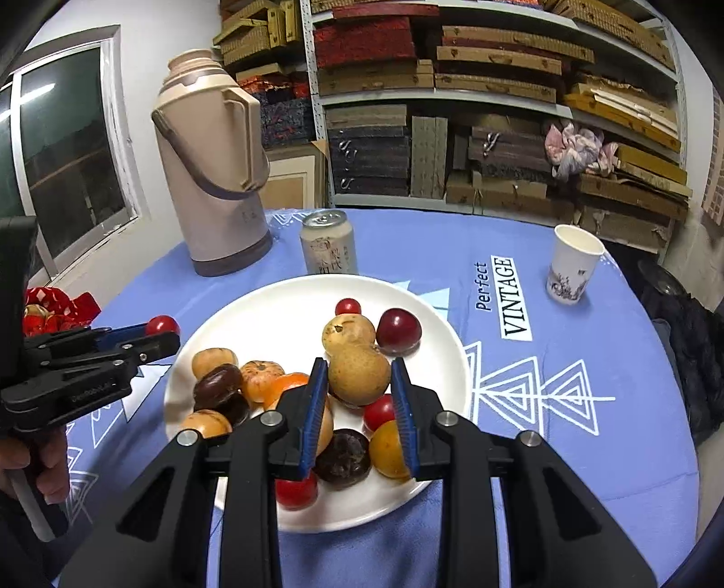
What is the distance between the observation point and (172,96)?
24.5cm

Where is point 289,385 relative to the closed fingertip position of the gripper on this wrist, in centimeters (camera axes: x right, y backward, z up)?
(-4.8, -5.0, -2.3)

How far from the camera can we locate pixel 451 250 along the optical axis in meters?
0.401

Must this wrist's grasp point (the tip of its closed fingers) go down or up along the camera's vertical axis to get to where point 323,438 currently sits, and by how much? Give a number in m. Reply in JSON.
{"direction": "down", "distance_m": 0.043}

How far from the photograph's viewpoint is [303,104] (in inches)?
44.76

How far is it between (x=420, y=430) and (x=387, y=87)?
1.270 meters

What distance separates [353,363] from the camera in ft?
0.389

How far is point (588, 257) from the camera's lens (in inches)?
9.09

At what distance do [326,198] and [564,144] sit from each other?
3.781ft

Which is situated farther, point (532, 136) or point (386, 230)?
point (532, 136)

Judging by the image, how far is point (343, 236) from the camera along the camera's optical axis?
0.310 meters

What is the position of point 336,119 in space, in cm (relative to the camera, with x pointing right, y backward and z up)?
(-10.1, -112.4, 84.5)

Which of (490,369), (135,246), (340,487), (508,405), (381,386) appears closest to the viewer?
(381,386)

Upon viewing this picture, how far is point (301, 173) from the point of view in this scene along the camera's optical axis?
1.221 m

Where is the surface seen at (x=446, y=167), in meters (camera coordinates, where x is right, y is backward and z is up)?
(0.409, -1.137, 0.602)

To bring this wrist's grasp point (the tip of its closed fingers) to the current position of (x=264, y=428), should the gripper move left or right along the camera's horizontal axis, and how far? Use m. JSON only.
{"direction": "left", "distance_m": 0.029}

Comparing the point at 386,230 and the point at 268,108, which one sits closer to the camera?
the point at 386,230

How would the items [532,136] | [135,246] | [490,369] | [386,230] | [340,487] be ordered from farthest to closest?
[135,246], [532,136], [386,230], [490,369], [340,487]

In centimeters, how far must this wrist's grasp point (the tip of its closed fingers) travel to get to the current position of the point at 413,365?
12.1

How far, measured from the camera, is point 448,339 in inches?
8.94

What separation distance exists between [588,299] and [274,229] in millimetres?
553

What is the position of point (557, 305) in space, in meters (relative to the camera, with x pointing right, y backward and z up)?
(0.250, -0.284, -0.009)

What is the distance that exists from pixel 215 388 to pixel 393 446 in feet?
0.401

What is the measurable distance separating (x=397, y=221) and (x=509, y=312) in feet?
0.924

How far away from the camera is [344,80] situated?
3.141 ft

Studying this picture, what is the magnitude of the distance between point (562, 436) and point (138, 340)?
0.326 metres

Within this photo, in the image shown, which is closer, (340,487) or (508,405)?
(340,487)
